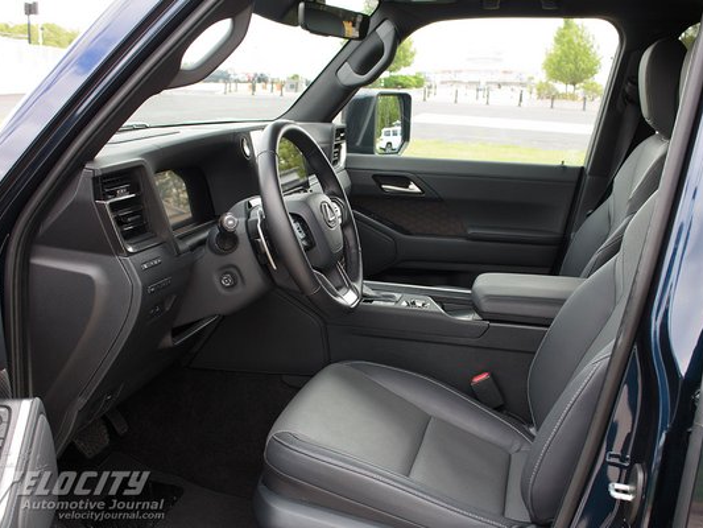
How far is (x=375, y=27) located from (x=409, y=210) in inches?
34.5

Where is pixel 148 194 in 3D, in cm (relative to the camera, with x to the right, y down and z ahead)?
(-48, -16, 174)

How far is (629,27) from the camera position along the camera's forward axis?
3.08m

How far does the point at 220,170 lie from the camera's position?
2.30 metres

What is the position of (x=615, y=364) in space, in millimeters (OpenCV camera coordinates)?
(393, 150, 1096)

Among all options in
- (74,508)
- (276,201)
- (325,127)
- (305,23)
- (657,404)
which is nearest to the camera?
(657,404)

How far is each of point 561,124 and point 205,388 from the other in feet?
7.01

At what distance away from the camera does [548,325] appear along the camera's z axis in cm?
223

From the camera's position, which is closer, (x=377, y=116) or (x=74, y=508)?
(x=74, y=508)

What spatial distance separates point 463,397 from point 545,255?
1609mm

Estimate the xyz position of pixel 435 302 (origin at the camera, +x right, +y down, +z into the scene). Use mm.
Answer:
(279, 129, 2426)

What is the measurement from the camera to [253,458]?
93.7 inches

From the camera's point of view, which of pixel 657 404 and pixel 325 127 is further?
pixel 325 127

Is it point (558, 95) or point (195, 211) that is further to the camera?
point (558, 95)

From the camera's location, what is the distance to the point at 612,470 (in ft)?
3.56

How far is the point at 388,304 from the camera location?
7.72ft

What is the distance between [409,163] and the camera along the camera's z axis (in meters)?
3.53

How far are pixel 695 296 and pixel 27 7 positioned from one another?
147 cm

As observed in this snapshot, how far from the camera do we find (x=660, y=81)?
2.35 m

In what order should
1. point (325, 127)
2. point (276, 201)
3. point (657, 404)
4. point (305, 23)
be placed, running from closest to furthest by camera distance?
point (657, 404) → point (276, 201) → point (305, 23) → point (325, 127)

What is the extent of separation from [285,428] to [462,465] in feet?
1.38

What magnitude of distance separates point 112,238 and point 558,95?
2.44 metres

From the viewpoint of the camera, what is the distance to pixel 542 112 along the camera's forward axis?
11.5ft
